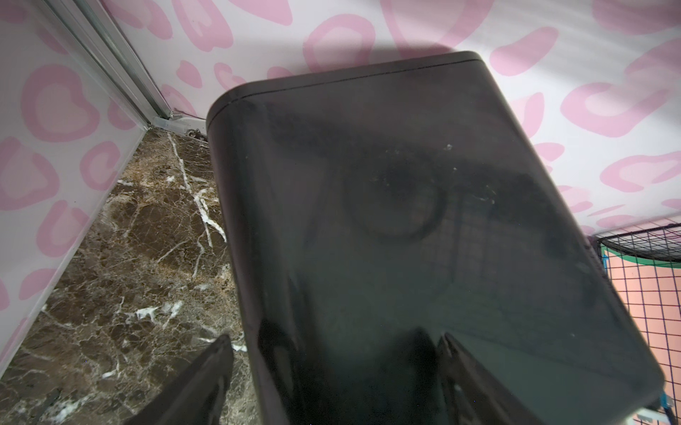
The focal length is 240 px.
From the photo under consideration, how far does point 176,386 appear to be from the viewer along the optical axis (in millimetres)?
66

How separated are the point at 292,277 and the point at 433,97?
0.124m

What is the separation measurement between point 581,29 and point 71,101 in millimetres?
463

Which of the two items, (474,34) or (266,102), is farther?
(474,34)

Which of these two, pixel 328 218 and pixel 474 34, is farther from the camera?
pixel 474 34

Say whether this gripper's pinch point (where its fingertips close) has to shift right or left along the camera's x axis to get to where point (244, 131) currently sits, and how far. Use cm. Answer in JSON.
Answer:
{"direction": "left", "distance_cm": 4.4}

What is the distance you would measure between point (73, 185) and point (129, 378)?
214 mm

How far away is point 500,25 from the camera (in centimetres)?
17.2

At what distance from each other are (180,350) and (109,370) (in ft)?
0.209

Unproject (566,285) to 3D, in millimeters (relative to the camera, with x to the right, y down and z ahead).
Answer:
(110, 32, 112)

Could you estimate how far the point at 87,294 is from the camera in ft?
0.803

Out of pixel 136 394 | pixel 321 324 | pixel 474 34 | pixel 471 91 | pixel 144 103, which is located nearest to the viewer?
pixel 321 324

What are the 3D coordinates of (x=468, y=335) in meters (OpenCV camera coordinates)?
(0.054, 0.046, 0.095)

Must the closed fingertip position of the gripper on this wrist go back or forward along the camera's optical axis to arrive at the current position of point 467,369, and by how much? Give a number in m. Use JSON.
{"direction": "back", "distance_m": 0.018}

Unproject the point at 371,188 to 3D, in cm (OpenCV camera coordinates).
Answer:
(1.9, -1.1, 11.7)

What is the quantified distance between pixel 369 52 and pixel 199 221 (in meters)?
0.246

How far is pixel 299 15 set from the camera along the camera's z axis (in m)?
0.200

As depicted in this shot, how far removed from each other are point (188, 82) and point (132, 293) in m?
0.239

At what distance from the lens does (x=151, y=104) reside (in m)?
0.318

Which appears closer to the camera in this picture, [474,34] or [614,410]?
[614,410]

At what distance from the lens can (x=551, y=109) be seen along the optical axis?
219 millimetres

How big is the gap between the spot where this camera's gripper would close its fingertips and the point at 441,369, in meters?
0.044

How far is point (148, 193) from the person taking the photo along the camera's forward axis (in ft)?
0.927

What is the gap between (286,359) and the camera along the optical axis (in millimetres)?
87

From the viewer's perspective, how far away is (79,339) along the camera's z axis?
0.233 meters

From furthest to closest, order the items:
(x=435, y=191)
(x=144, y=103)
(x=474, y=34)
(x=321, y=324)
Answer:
(x=144, y=103)
(x=474, y=34)
(x=435, y=191)
(x=321, y=324)

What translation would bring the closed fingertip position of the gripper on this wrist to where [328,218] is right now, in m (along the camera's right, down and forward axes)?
(-0.002, -0.048, 0.013)
